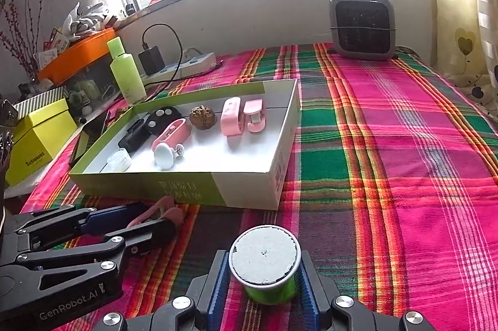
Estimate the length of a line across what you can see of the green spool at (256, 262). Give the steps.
Physical size ≈ 3.3 cm
Opposite edges: (228, 258), (298, 269)
Apparent size = √((298 - 228)² + (269 - 258)²) = 71 px
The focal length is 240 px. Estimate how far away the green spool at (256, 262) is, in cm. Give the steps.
Distance = focal length · physical size / apparent size = 240 · 3.3 / 71 = 11.2 cm
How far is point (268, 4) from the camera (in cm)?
45.6
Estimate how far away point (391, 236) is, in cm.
12.9
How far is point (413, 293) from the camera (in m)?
0.103
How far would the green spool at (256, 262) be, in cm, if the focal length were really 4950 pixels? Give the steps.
Distance = focal length · physical size / apparent size = 4950 · 3.3 / 71 = 230.1 cm
